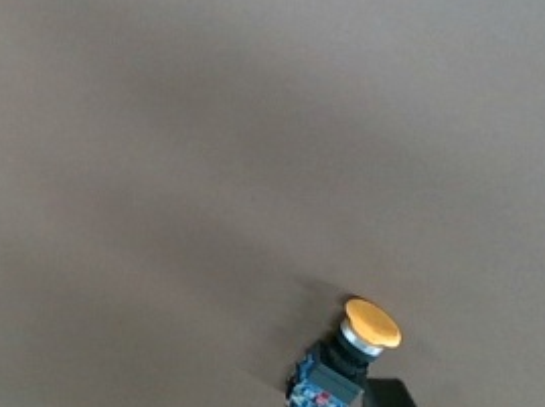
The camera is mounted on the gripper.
### For this image, is the yellow-orange button seen at (347, 355) less than 44 in away from the camera?
A: No
B: Yes
B: Yes

### Need depth of the spot at (420, 185) from the camera.
A: 43.0 in
B: 19.5 in
C: 29.0 in
B: 19.5 in

### So how far away from us is the spot at (260, 112) in this picture?
A: 37.3 in
B: 19.0 in
B: 19.0 in

### Measure how far the spot at (47, 39) and the spot at (102, 363) are from each other.
A: 21.7 in
B: 8.7 in
C: 5.5 in
D: 13.8 in
B: 8.7 in

### Estimate the distance between the camera and the spot at (349, 246).
A: 11.2 in
B: 20.1 in
B: 20.1 in

### depth of the spot at (379, 320)
A: 5.3 in
B: 19.9 in
C: 8.3 in
D: 12.8 in
B: 19.9 in

### Length of the straight line joining the yellow-orange button seen at (347, 355) and the spot at (379, 320)?
A: 1.2 in
B: 2.4 in
A: 1.2 in

### Is the distance from the camera to the spot at (9, 21) smaller than the distance from the camera to the spot at (102, 363)?
A: Yes
B: No
A: Yes

